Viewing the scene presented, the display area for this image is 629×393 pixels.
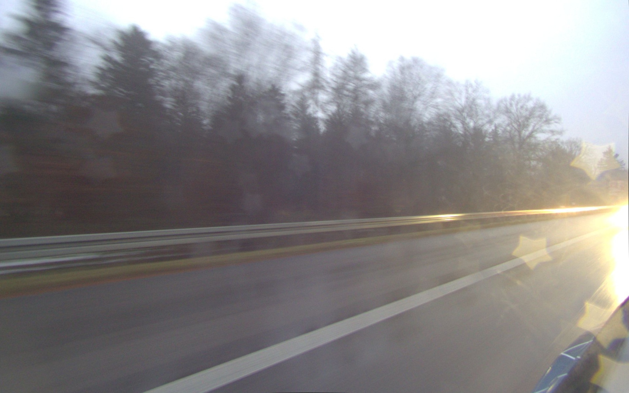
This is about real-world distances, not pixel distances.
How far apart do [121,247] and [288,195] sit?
27.2 feet

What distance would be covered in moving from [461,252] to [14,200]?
11.6 meters

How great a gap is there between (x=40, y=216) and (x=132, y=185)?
9.44 feet

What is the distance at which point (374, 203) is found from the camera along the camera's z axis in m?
18.4

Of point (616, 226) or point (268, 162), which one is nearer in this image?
point (268, 162)

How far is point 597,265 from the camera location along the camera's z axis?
290 inches

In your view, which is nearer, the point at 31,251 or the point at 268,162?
the point at 31,251

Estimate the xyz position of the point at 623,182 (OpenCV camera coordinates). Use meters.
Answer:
(59.49, -1.85, 61.83)

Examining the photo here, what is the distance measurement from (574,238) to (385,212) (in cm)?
811

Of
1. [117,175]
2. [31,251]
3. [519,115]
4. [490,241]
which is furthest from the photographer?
[519,115]

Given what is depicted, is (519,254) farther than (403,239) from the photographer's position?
No

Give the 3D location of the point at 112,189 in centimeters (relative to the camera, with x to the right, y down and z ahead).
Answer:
(-580, -11, 952)

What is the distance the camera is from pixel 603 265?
7408 millimetres

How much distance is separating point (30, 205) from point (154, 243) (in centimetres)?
474

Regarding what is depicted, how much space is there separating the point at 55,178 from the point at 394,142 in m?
40.3

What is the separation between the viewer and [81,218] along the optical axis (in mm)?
10019

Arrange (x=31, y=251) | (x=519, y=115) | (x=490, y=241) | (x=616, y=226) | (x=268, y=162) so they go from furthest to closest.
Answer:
(x=519, y=115), (x=616, y=226), (x=268, y=162), (x=490, y=241), (x=31, y=251)

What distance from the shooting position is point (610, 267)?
7.24 meters

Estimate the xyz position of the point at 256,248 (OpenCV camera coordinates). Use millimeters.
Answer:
(-2232, 2208, 13362)

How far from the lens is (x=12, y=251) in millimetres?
4972

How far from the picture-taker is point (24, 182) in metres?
7.94

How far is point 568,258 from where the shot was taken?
8.20 meters

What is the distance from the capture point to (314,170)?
1980 inches
